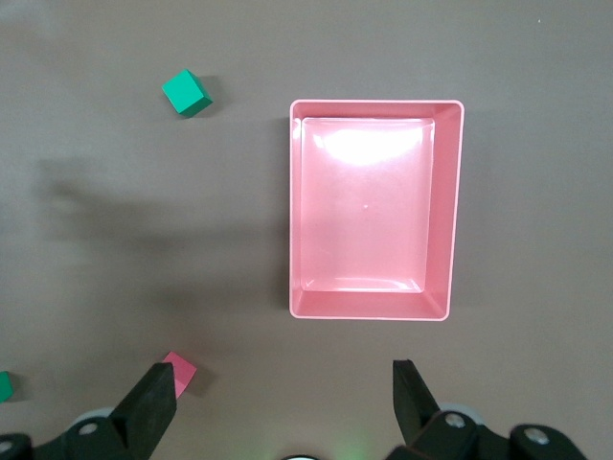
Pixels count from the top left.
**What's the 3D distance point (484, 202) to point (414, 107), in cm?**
21.5 cm

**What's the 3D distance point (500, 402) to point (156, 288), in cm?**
68.0 cm

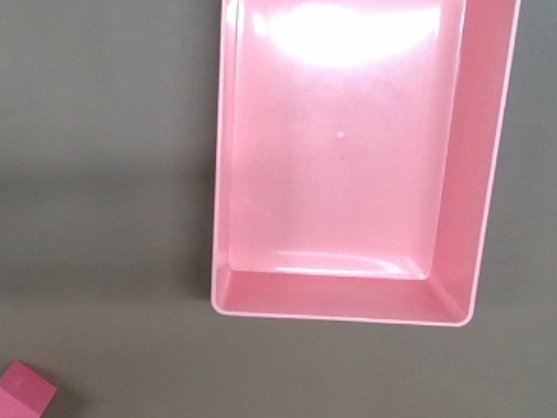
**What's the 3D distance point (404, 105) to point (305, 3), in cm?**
14.1 cm

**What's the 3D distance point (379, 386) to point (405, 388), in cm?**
3.0 cm

